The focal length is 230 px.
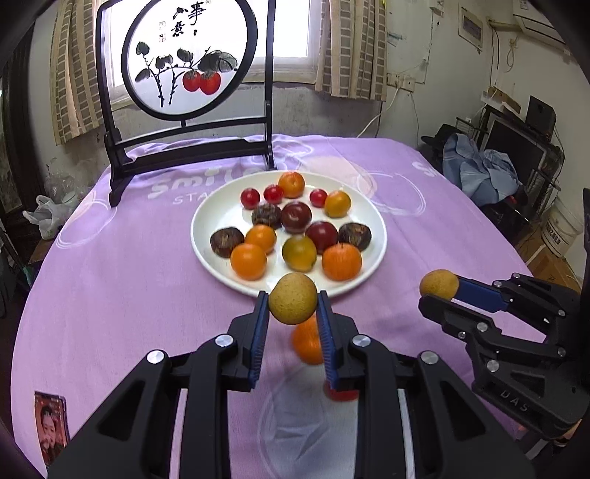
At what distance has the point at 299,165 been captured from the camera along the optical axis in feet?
1.501

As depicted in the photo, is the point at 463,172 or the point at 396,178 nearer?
the point at 396,178

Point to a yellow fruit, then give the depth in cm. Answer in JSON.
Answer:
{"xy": [292, 299], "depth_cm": 10.7}

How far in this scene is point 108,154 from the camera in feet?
1.079

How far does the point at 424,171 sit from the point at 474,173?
23.80 inches

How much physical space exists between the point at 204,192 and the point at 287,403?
0.342 meters

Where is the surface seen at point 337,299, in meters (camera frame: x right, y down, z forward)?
(0.051, 0.063, 0.244)

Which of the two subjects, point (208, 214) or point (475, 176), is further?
point (475, 176)

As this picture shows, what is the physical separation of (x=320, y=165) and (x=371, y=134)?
82.9 cm

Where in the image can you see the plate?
(210, 254)

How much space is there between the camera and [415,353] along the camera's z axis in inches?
7.60

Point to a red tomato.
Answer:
(341,395)

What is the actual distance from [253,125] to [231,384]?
1.110 metres

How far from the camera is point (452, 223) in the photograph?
1.135 ft

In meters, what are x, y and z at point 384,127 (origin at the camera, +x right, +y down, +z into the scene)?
(0.507, -0.628, 1.051)

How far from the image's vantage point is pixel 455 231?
330mm

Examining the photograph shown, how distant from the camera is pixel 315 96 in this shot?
91.9 centimetres

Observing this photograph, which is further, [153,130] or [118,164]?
[153,130]

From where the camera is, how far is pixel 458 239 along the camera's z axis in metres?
0.317

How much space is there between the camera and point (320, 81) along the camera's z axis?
0.775 m
